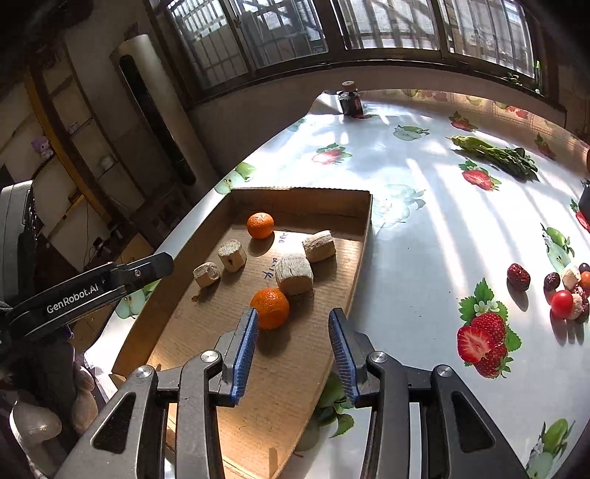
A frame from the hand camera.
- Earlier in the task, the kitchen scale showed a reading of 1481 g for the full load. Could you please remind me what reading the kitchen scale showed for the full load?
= 1481 g
- which one is more distant the big tan chunk at pixel 295,273 or the surface at 371,376
= big tan chunk at pixel 295,273
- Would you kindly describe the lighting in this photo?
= Bright sunlight with strong shadows, dim background
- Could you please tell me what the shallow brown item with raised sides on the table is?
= It is an open cardboard box.
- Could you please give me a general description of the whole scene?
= A dark gripper reaches over a sunlit table covered with a cloth printed with strawberries. Round orange fruits and pale, rough chunks lie in a brown container, while leafy greens and small red and dark items rest on the cloth to the right. Barred windows run along the wall behind the table.
